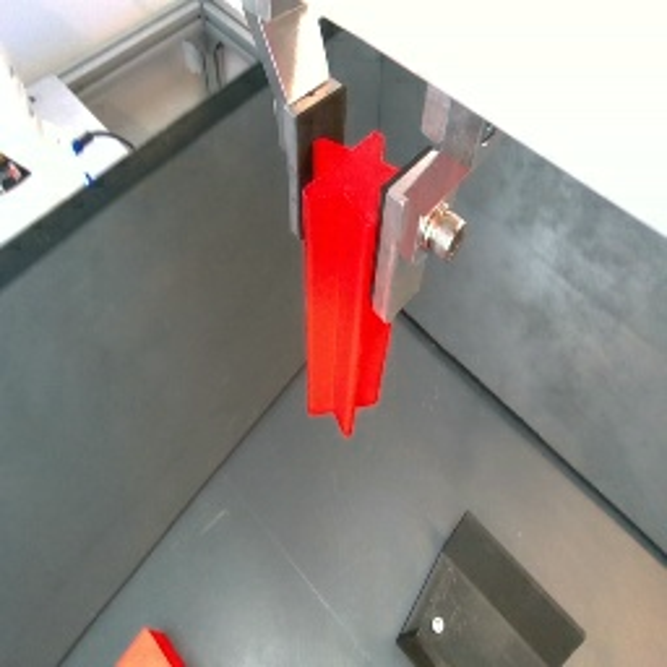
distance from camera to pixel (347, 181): 12.7 cm
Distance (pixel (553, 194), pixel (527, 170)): 3.2 cm
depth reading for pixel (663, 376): 39.0 cm
